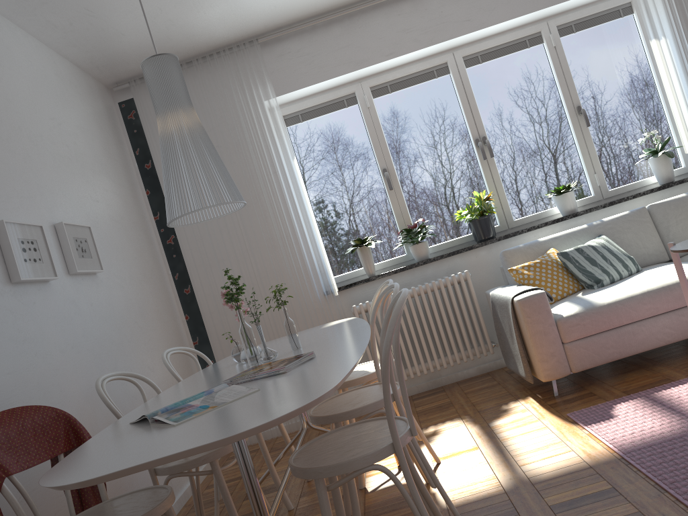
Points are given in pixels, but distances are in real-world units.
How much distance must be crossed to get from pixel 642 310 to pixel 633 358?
1.60ft

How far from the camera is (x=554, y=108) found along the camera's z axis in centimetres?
467

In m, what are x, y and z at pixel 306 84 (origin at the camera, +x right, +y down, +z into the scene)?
(-0.28, -1.39, 4.49)

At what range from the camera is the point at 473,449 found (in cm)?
295

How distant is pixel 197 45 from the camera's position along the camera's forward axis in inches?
169

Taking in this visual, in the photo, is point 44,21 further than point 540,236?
No

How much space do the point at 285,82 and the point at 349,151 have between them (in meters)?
0.72

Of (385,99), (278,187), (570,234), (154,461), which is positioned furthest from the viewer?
(385,99)

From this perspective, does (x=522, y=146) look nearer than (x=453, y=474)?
No

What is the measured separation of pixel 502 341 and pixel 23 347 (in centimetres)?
277

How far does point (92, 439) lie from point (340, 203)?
10.5ft

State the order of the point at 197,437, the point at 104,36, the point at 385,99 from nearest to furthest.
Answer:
the point at 197,437 < the point at 104,36 < the point at 385,99

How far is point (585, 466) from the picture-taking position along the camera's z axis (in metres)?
2.37

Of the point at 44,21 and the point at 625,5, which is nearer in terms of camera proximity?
the point at 44,21

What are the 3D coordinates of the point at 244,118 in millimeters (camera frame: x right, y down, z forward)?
(-737, -1115, 4432)

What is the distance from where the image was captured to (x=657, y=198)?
438cm

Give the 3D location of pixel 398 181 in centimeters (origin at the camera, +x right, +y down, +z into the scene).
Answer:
(43, -69, 469)

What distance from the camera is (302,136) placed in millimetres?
4752

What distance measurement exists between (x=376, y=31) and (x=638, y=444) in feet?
11.1

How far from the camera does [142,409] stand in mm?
2143

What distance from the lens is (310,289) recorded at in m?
4.41

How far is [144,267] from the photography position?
162 inches

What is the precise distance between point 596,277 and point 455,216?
1.32m
